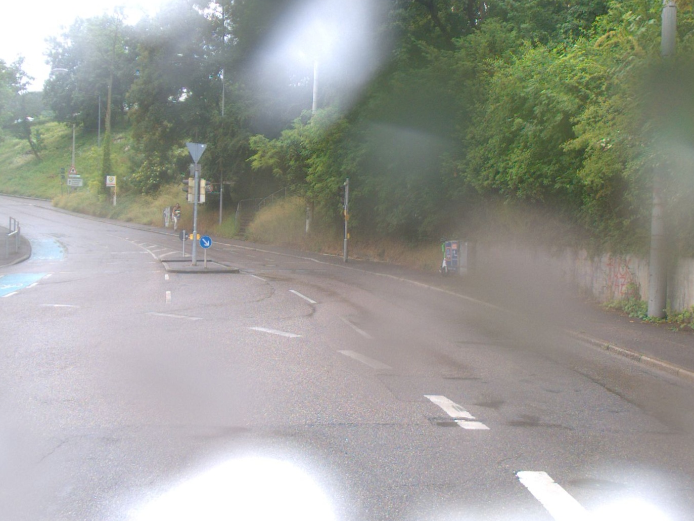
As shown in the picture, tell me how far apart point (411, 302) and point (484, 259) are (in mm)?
7893

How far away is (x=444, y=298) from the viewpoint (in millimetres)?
19951

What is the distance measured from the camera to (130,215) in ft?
211

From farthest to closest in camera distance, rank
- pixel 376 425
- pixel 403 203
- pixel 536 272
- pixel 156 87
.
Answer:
1. pixel 156 87
2. pixel 403 203
3. pixel 536 272
4. pixel 376 425

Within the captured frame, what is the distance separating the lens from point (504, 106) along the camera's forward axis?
20.2 metres

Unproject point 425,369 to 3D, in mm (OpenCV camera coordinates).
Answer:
(961, 1272, 10034)

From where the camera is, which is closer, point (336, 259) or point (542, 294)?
point (542, 294)

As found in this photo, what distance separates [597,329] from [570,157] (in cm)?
658

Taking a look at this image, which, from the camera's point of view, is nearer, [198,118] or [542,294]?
[542,294]

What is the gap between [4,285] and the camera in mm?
23279

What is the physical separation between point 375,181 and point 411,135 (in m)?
5.97

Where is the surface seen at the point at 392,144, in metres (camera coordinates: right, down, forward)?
(1.55, -3.74, 27.65)

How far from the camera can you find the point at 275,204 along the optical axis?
47855 mm

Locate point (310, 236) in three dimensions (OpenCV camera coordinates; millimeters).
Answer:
(-1889, -1131, 41541)

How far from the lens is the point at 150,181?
67.2 metres

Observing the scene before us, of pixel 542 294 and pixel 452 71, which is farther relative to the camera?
pixel 452 71

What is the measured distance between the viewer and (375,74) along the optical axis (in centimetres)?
3195

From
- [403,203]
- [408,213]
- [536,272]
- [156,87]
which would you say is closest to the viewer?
[536,272]

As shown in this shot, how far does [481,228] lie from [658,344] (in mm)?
14470

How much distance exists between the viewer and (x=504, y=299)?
19013 millimetres

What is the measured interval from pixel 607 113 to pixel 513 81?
3049 mm

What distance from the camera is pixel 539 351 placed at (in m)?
12.0

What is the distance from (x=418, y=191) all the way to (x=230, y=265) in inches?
304
